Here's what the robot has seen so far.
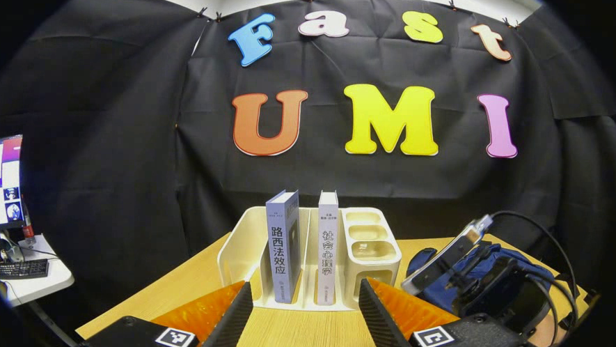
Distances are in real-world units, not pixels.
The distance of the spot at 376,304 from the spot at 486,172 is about 0.826 m.
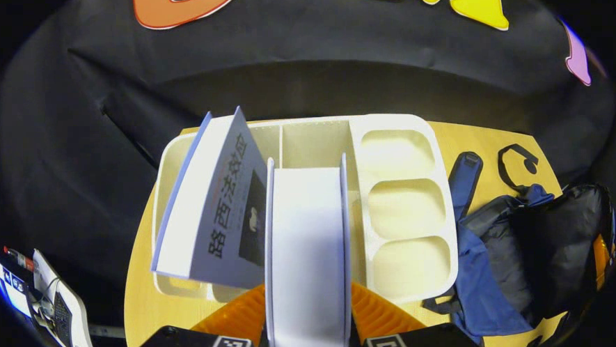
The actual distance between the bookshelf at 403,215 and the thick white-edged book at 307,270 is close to 0.142 m.
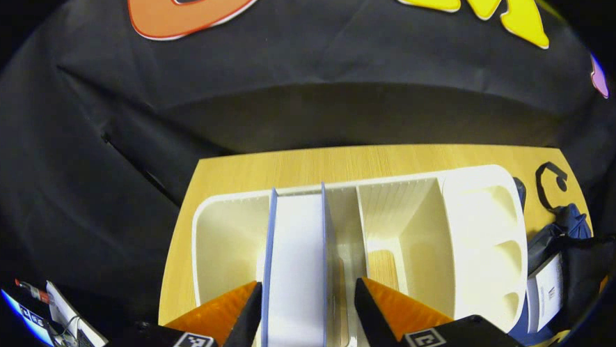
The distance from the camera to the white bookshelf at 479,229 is 0.159 m.
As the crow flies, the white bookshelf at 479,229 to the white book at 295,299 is 0.185 m.
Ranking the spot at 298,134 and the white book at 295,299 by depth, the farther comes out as the spot at 298,134.
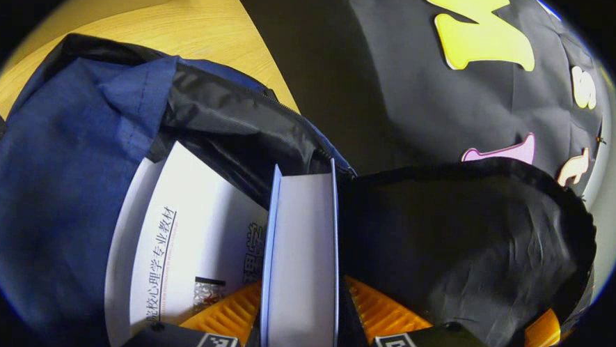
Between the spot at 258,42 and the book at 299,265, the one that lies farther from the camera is the spot at 258,42.
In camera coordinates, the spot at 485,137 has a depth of 0.400 m.
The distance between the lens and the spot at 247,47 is 0.273 m.
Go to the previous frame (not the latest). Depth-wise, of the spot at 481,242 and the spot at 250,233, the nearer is the spot at 481,242.
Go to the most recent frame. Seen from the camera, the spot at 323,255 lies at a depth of 0.100 m.
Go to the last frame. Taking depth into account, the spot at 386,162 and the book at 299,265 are 0.449 m apart.
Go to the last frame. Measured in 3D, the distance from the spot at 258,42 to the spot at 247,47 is 0.046 m.
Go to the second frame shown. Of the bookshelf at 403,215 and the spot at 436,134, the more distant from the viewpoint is the spot at 436,134.
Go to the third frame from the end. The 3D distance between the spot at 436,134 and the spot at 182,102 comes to 0.622 m.
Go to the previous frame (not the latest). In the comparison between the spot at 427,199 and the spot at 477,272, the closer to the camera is the spot at 477,272.
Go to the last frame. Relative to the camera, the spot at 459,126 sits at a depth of 0.397 m.
